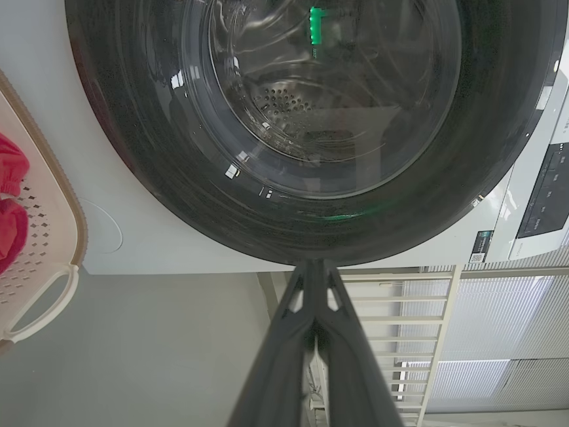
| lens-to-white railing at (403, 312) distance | 194 cm |
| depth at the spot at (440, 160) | 36 cm |
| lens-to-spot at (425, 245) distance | 47 cm |
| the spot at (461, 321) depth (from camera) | 193 cm |
